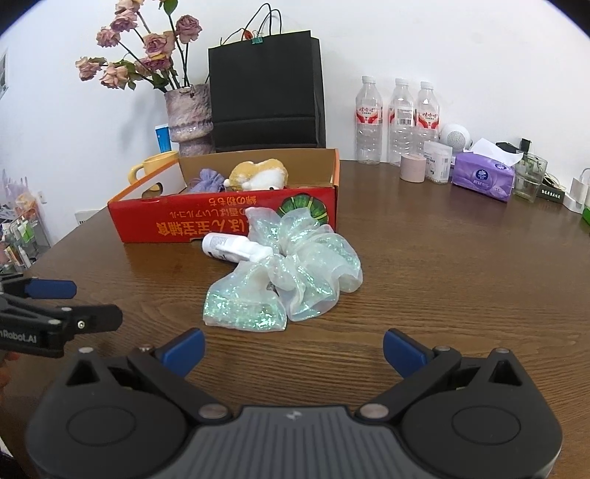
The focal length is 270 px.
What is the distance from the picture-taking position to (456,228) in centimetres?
34.5

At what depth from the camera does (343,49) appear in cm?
50.6

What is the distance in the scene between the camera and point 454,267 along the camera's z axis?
27.3 centimetres

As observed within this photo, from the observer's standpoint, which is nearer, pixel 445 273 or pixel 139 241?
pixel 445 273

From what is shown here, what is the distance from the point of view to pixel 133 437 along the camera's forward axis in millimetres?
41

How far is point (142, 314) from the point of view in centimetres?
24.1

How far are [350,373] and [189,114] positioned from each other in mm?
676

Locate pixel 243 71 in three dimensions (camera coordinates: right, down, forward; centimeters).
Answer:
(-11.5, -43.1, 48.8)

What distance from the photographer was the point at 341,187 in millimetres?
488

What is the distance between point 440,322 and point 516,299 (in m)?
0.111

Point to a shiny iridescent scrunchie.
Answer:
[291,272]

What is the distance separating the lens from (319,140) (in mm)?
573

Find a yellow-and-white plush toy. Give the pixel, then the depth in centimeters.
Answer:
(261, 175), 40.9 centimeters

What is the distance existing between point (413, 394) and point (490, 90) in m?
0.775

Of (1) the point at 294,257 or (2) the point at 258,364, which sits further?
(1) the point at 294,257

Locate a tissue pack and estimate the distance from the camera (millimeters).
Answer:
(483, 179), 442 millimeters

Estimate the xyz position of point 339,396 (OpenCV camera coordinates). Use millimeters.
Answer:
(30, 88, 169)

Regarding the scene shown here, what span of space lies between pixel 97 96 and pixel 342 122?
3.005 ft

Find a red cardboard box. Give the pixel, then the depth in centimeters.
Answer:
[207, 224], 32.8 centimeters

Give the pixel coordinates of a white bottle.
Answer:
(232, 248)

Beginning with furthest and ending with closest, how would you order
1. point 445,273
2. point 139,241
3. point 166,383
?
point 139,241, point 445,273, point 166,383

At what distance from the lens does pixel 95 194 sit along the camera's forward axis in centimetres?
95.6
